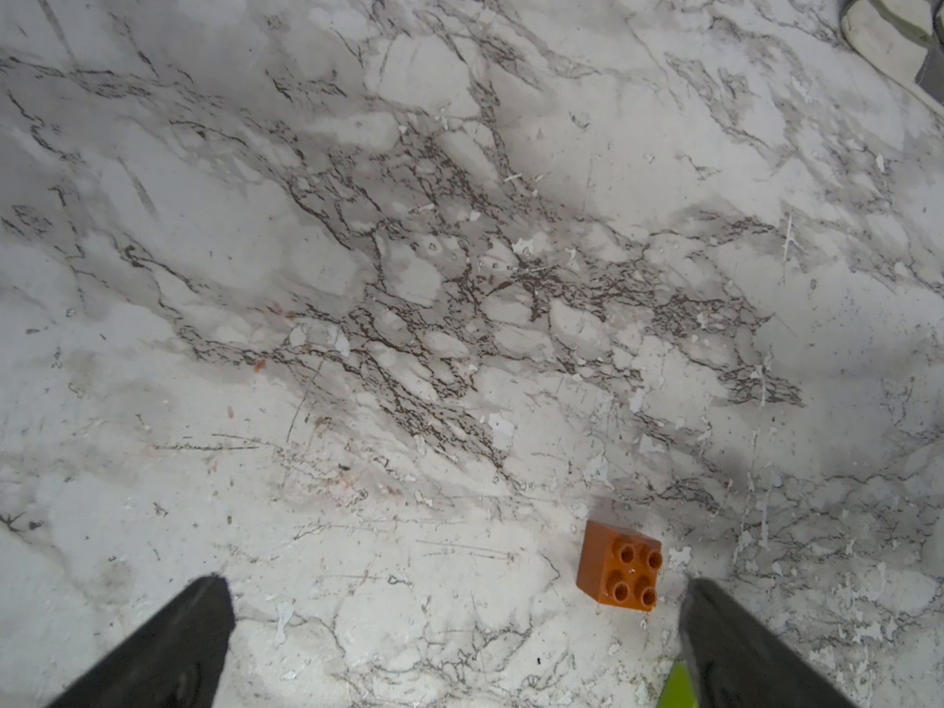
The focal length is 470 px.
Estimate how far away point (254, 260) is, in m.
0.20
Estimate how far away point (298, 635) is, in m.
0.20
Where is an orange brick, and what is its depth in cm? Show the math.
Pixel: (619, 555)
Edges: (581, 559), (657, 573)
Size in the image = √((657 − 581)² + (573 − 559)²) = 77 px
Actual size ≈ 3.6 cm
Depth = focal length × actual size ÷ size in the image = 470 × 3.6 ÷ 77 = 22.0 cm
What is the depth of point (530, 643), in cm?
22.5
